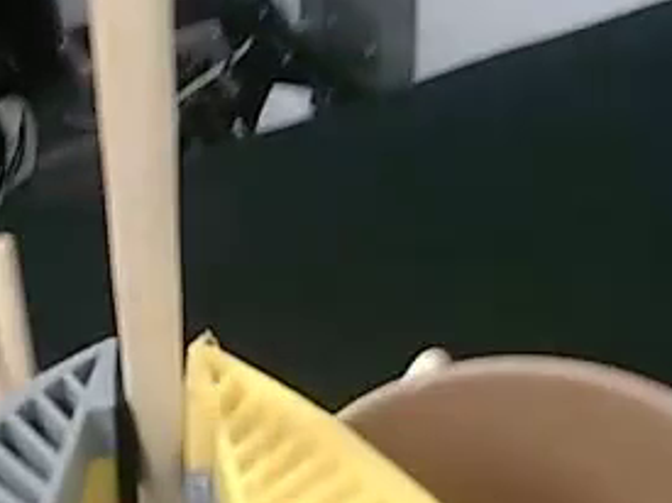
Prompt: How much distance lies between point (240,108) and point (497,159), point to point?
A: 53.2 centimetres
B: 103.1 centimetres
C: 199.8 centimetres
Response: B

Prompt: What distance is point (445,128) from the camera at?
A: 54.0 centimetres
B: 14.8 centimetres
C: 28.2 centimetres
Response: A

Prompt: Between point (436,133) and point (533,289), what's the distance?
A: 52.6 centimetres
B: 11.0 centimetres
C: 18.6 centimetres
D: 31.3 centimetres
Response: B

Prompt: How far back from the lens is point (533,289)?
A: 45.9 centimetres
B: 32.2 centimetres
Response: A

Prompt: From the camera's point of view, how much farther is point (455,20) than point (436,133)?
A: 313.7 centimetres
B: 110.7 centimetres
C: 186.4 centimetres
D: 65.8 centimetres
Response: D

